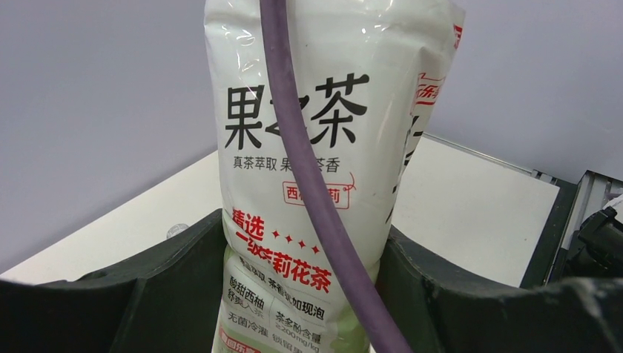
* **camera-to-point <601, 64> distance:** 59.9 cm
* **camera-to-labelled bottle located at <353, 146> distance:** 8.9 cm
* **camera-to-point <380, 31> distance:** 8.1 cm
